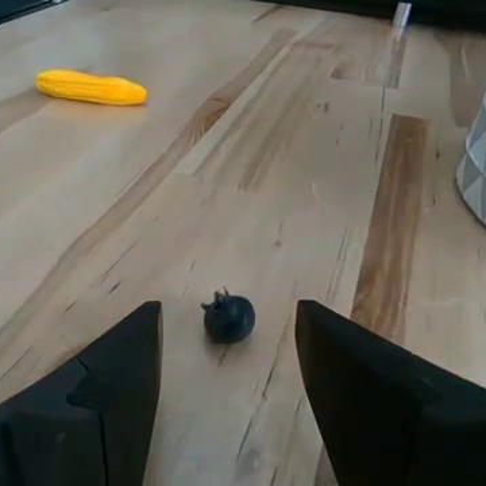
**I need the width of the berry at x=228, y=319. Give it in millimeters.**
Just about 15 millimeters.

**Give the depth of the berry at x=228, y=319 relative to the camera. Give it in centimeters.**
It's roughly 12.4 centimeters from the lens.

